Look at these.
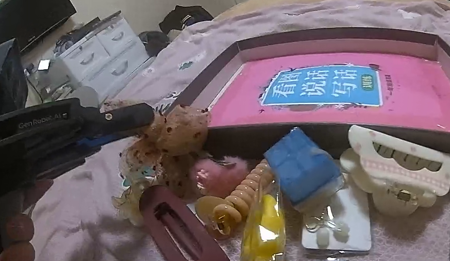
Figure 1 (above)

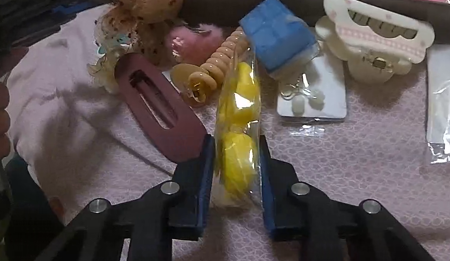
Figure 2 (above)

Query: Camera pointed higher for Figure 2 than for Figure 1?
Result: no
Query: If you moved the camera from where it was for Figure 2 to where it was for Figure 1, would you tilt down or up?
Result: up
